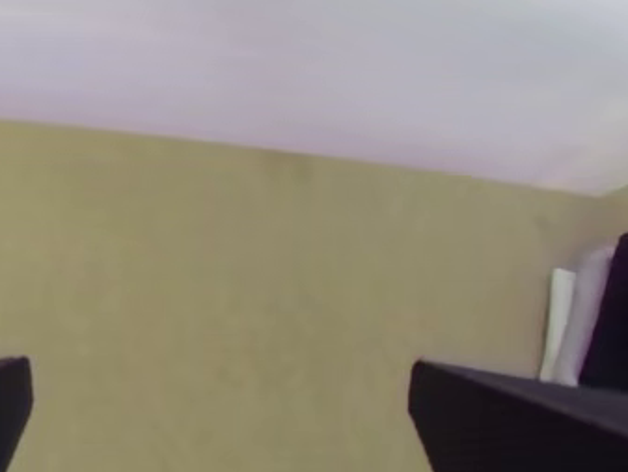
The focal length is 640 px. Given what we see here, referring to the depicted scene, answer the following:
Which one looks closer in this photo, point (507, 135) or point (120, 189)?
point (120, 189)

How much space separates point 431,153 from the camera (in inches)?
32.75

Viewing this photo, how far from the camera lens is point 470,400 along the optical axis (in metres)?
0.09

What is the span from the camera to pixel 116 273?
0.35m

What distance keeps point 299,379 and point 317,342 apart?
1.18 inches

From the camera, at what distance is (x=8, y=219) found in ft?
1.05

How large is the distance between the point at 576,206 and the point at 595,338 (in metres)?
0.22

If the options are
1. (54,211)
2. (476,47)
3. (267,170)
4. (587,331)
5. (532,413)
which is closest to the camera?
(532,413)

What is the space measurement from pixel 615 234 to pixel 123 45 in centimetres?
58.8

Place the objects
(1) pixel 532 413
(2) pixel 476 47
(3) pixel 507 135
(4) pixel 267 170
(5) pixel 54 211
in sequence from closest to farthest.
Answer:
(1) pixel 532 413
(5) pixel 54 211
(4) pixel 267 170
(2) pixel 476 47
(3) pixel 507 135

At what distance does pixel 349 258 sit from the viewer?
456 millimetres

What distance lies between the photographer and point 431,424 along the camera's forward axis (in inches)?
4.17

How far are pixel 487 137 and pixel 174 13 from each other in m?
0.49

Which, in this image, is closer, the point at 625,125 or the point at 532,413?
the point at 532,413

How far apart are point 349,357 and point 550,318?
0.24 meters

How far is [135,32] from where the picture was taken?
478mm

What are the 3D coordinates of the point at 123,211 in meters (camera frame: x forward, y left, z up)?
(0.364, 0.111, 0.014)

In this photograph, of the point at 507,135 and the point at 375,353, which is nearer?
the point at 375,353

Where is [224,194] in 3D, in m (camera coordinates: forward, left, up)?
(0.410, 0.057, 0.026)

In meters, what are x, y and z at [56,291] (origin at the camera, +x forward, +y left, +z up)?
(0.325, 0.137, -0.031)

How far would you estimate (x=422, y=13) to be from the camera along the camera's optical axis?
533mm

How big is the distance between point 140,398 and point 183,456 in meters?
0.04

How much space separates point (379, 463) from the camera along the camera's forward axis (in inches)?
16.35
